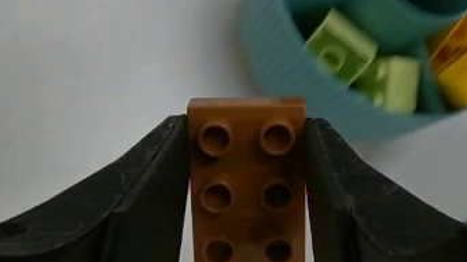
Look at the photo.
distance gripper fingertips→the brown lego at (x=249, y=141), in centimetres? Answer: Looks like 0.9 centimeters.
